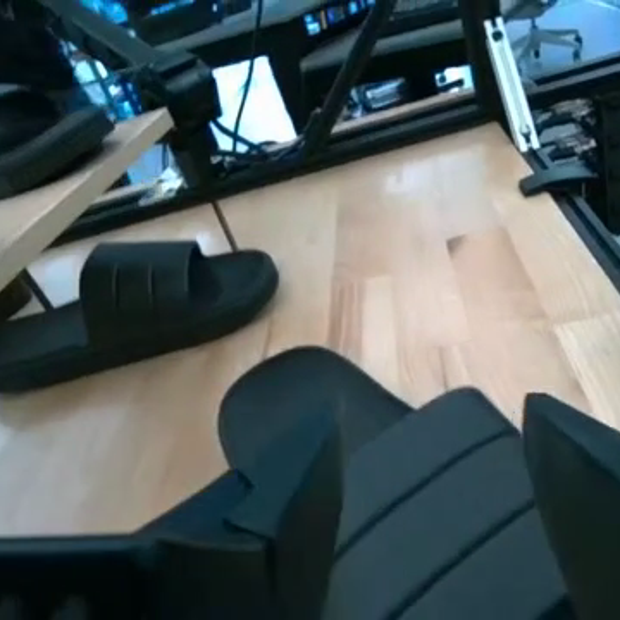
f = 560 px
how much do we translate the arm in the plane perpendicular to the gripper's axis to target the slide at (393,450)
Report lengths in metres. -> 0.006 m to the left, 0.061 m down
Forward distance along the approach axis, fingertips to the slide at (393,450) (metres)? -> 0.080 m
